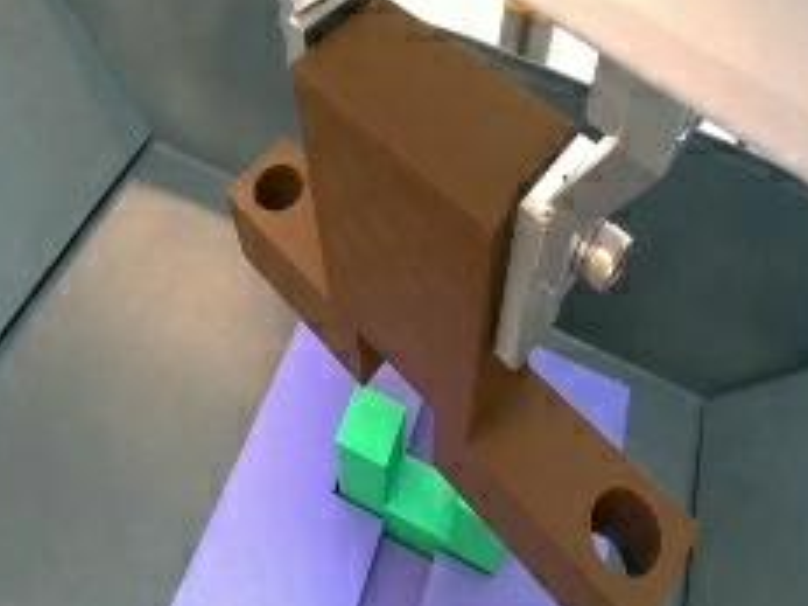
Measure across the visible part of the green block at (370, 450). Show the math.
Real span ~ 3.4 cm
Endpoints: (338, 440), (398, 459)
Span in pixels = sqrt((398 - 338)**2 + (459 - 440)**2) = 63 px
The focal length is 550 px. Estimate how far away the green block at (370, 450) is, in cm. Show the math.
Distance from the camera = focal length * real span / span in pixels = 550 * 3.4 / 63 = 29.7 cm
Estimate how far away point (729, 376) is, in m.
0.423
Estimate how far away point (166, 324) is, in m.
0.446
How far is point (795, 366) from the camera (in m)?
0.398
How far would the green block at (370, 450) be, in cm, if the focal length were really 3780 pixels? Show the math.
Distance from the camera = focal length * real span / span in pixels = 3780 * 3.4 / 63 = 204.0 cm
